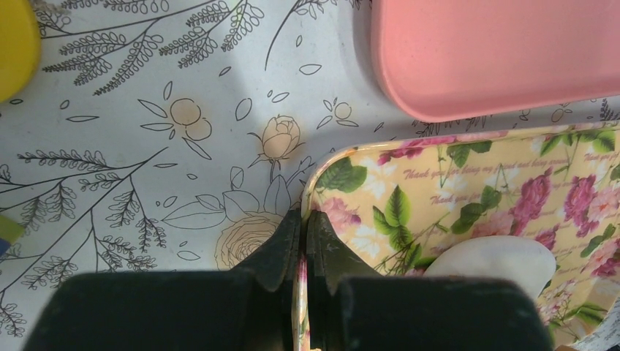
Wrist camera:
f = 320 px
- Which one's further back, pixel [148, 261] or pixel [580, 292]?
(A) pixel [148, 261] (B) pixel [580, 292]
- (B) pixel [580, 292]
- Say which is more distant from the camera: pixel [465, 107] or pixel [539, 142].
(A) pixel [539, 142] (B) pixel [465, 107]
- (A) pixel [539, 142]
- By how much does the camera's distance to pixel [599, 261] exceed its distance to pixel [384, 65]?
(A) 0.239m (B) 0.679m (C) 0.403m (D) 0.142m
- (D) 0.142m
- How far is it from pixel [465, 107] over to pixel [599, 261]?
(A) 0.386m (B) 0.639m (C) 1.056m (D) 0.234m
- (D) 0.234m
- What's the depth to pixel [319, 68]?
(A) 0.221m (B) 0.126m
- (B) 0.126m
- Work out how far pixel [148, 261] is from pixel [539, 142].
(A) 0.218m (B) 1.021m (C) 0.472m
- (A) 0.218m
